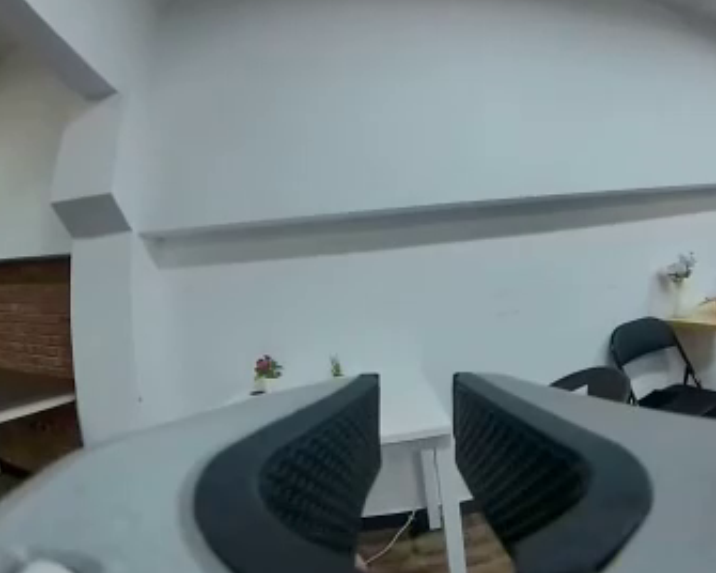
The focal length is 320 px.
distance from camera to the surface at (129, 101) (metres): 1.307
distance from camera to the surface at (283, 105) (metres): 1.409
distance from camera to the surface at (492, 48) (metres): 1.352
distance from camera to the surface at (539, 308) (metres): 1.468
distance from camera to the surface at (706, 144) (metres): 1.243
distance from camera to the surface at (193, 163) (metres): 1.429
